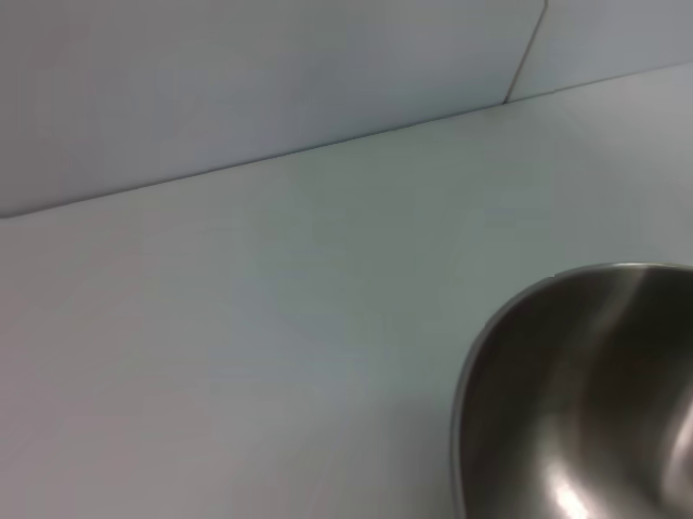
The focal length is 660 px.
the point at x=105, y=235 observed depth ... 355 mm
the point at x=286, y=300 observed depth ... 344 mm
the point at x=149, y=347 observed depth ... 309 mm
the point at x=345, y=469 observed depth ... 280 mm
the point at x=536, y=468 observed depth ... 291 mm
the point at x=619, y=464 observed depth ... 297 mm
